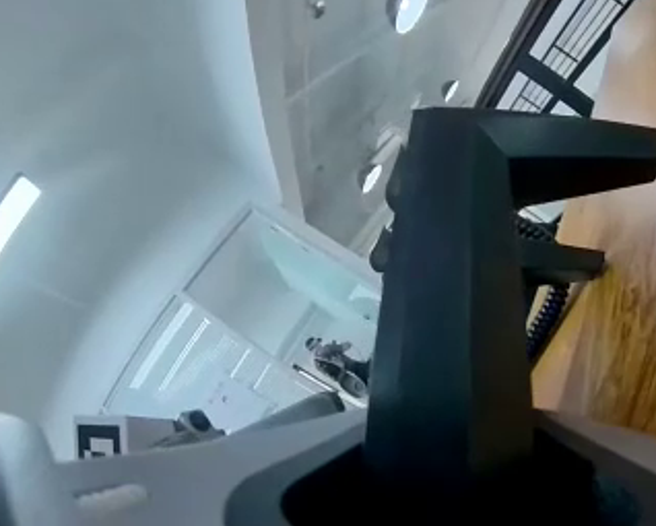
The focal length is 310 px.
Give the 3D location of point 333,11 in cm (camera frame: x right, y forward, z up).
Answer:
(-18.2, 310.6, 279.5)

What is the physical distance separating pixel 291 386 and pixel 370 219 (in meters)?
3.525

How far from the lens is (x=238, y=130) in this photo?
2.352 m

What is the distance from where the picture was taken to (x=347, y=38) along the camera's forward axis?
11.873ft

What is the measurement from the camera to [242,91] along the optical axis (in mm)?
1867

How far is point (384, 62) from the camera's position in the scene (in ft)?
15.014

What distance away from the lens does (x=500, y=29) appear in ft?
12.984

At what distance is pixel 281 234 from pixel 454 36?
5020mm

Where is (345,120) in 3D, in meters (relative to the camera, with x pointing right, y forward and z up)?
(0.171, 5.031, 2.324)

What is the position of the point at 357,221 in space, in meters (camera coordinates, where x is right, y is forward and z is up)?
(0.473, 5.283, 0.686)

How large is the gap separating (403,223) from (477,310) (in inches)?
1.40

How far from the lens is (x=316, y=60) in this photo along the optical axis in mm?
3527

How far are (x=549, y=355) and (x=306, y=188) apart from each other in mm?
5236

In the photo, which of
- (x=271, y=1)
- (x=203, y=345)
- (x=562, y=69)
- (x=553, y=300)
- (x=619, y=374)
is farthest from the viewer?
(x=562, y=69)

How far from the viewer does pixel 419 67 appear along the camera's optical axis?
5.062 meters

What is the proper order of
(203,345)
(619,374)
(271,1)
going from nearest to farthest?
(619,374) → (271,1) → (203,345)

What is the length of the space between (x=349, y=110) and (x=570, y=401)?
17.754 feet

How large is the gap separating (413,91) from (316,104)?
2200mm

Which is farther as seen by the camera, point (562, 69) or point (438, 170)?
point (562, 69)

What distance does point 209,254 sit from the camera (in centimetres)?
272.7

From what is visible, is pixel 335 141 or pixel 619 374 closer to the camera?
pixel 619 374

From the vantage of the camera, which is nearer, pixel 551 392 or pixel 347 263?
pixel 551 392

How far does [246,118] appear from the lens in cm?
209.0
